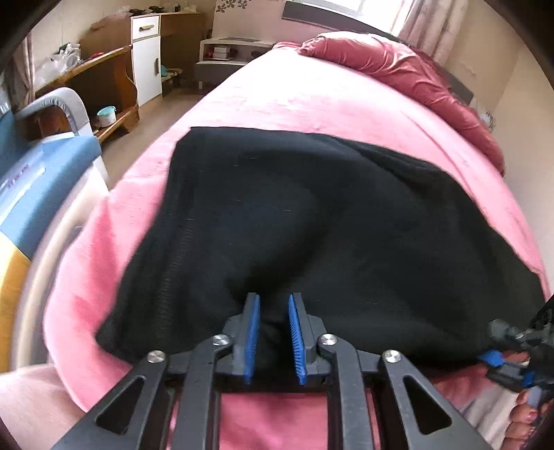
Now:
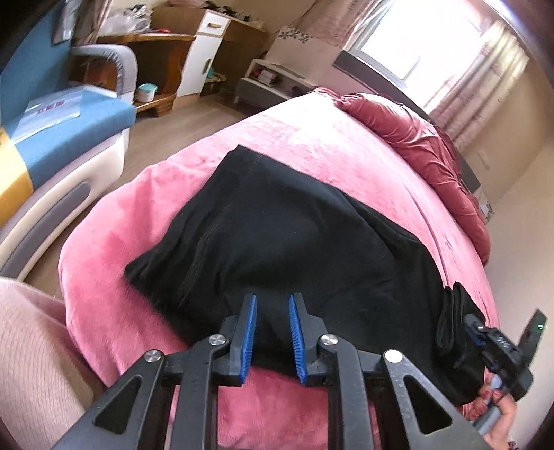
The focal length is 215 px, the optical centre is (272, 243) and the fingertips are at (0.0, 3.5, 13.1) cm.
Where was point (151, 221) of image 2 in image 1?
[115, 259]
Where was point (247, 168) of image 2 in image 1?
[208, 150]
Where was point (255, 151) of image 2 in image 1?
[215, 127]
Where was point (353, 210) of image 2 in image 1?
[353, 153]
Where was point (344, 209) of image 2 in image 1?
[342, 155]
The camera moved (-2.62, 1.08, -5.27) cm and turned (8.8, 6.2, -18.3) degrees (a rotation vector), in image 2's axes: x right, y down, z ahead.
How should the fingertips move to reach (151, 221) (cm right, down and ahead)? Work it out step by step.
Match in image 1: (115, 259)
Lens distortion: too large to triangulate
Depth ≈ 17.1 cm
Right of the camera ≈ -10.9 cm
Down from the camera ≈ -2.0 cm
Offset = (right, down, depth) - fingertips = (-10.9, -2.0, 17.1) - (0.0, 3.5, 13.1) = (-10.9, -5.5, 4.0) cm
Between the fingers? no
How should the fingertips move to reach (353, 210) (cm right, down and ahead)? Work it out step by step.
Match in image 1: (353, 153)
Lens distortion: too large to triangulate
Depth ≈ 24.8 cm
Right of the camera ≈ 9.8 cm
Down from the camera ≈ -4.1 cm
Offset = (right, down, depth) - fingertips = (9.8, -4.1, 24.8) - (0.0, 3.5, 13.1) = (9.8, -7.6, 11.7) cm
Between the fingers? no
